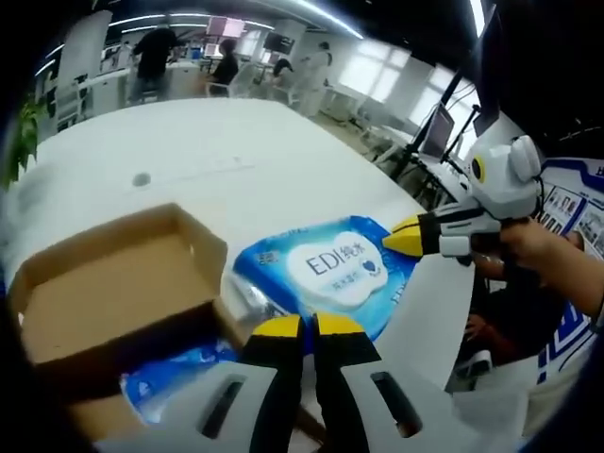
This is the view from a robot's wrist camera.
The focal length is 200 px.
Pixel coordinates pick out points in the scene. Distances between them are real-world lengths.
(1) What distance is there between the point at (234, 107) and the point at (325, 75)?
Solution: 3374 mm
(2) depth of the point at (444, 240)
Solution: 155 mm
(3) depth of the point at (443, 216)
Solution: 185 mm
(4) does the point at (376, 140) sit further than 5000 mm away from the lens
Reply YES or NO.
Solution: NO
